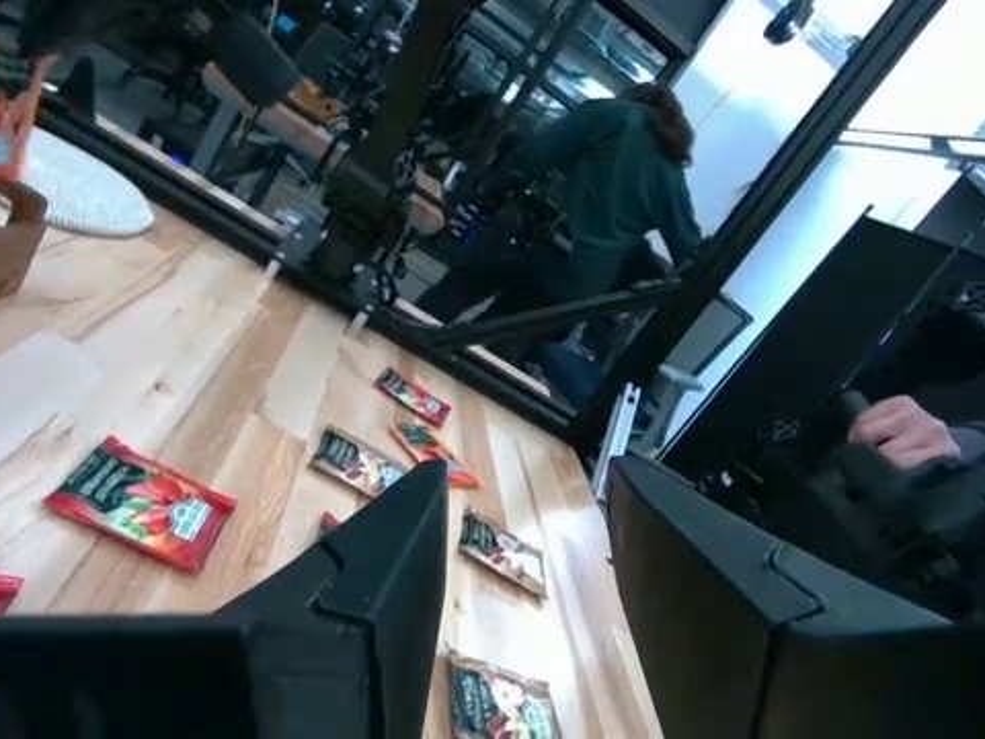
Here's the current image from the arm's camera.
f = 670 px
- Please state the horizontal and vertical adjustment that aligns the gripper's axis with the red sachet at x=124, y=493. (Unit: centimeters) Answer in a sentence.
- It's 18.2 centimetres to the left and 11.0 centimetres down in the gripper's frame.
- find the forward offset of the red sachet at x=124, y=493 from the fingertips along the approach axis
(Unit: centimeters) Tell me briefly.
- The red sachet at x=124, y=493: 18.9 centimetres.
